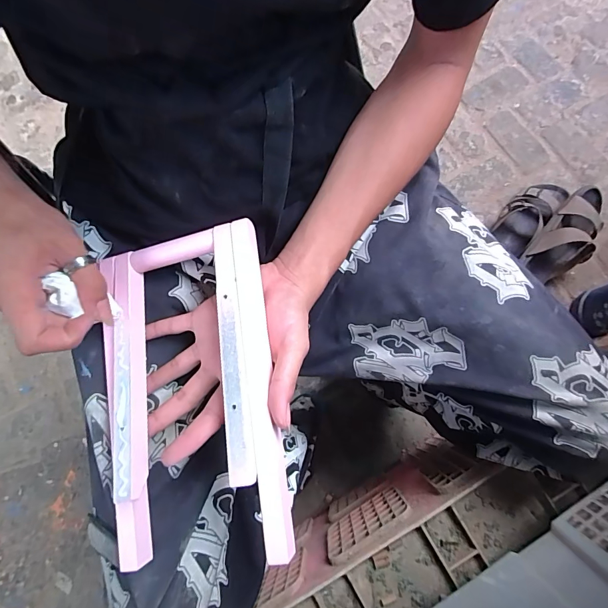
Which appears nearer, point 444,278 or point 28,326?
point 28,326

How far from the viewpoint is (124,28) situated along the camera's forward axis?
0.653 ft

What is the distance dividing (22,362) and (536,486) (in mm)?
1055

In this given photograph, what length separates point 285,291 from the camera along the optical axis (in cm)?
31.0

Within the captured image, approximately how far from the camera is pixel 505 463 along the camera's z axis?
0.453 meters

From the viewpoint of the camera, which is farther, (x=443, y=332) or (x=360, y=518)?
(x=360, y=518)

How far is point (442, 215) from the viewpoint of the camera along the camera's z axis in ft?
1.218

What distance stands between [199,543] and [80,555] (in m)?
0.648

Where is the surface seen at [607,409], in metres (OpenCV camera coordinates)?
(0.285, 0.099, 0.351)

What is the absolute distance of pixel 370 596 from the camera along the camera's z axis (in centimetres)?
45.6

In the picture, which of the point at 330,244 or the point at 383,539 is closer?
the point at 330,244

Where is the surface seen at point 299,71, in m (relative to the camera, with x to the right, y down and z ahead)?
(-0.003, -0.182, 0.292)

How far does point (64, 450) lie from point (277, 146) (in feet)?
2.790

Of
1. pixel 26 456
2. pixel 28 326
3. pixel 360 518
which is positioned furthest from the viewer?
pixel 26 456

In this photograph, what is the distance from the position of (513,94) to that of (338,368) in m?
0.936

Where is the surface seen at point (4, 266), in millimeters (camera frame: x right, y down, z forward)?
(-196, -25, 245)

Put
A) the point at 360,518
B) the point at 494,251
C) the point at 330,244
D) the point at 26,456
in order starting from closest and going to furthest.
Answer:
the point at 330,244
the point at 494,251
the point at 360,518
the point at 26,456

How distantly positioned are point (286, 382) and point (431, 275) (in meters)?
0.179

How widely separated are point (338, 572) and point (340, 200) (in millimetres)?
441

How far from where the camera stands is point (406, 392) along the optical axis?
556 millimetres

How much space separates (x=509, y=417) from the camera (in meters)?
0.381

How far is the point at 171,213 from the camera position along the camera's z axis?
327 millimetres

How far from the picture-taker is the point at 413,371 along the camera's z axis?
0.402 metres
